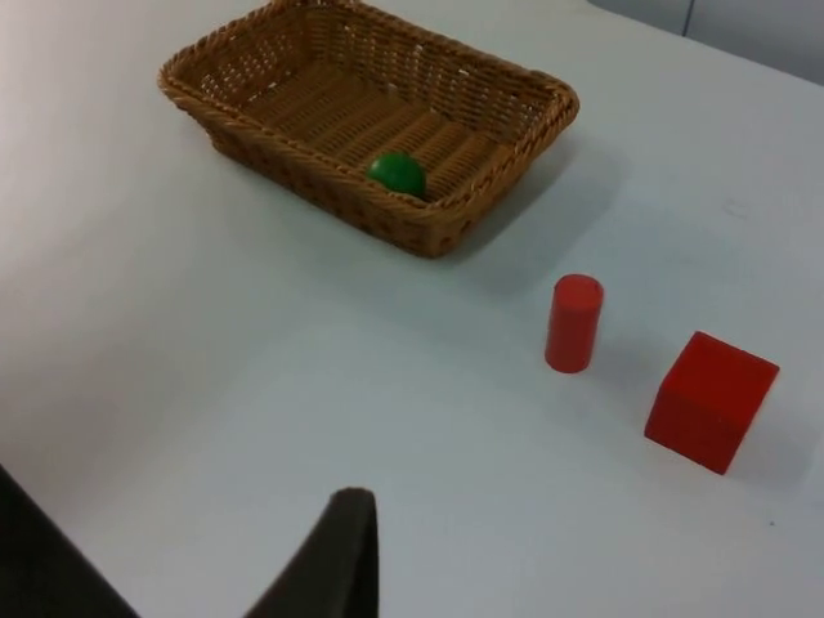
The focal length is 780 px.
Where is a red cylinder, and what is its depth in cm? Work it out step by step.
Position in the image: (573, 323)
Opposite edges: (548, 319), (596, 327)
Apparent size = √((596 − 548)² + (327 − 319)²) = 49 px
Physical size ≈ 2.8 cm
Distance = focal length × physical size / apparent size = 780 × 2.8 / 49 = 44.6 cm
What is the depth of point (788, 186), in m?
0.59
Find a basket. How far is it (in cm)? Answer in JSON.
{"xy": [375, 122], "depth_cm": 65.7}
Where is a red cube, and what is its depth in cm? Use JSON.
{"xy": [711, 401], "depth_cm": 40.5}
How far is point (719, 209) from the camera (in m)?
0.58
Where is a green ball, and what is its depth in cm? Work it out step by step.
Position in the image: (397, 174)
Opposite edges: (371, 163), (426, 180)
Apparent size = √((426 − 371)² + (180 − 163)²) = 58 px
Physical size ≈ 4.0 cm
Distance = focal length × physical size / apparent size = 780 × 4.0 / 58 = 53.8 cm
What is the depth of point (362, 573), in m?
0.09
